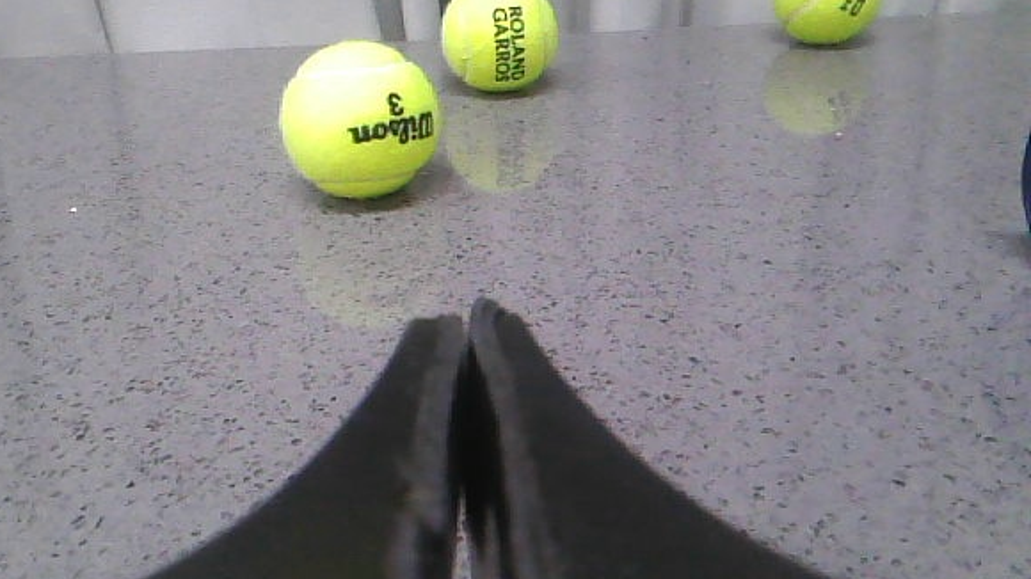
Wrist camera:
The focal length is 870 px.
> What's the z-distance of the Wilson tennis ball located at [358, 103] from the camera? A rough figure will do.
The Wilson tennis ball located at [358, 103] has a depth from the camera of 0.35 metres.
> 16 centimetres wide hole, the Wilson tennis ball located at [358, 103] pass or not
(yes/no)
yes
